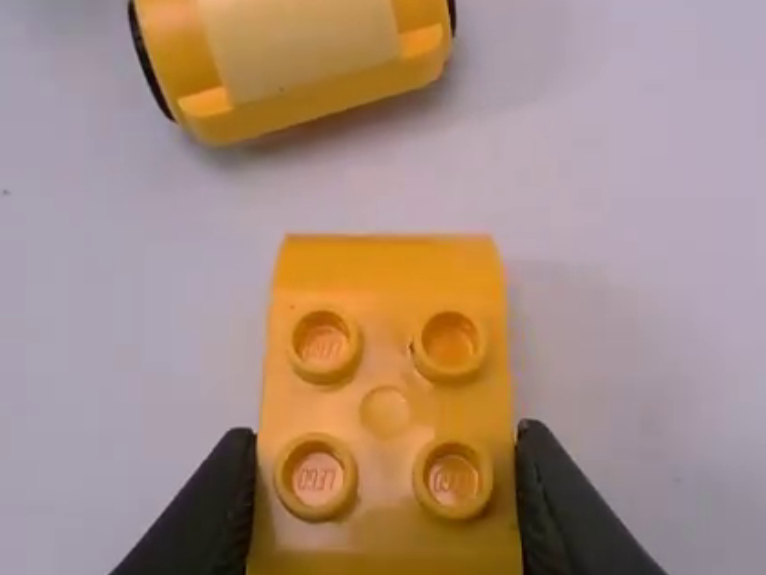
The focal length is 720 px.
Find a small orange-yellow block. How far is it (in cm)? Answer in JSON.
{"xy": [385, 512], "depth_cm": 8.3}
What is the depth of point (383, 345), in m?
0.092
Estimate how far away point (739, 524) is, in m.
0.106
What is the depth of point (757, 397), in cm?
11.5
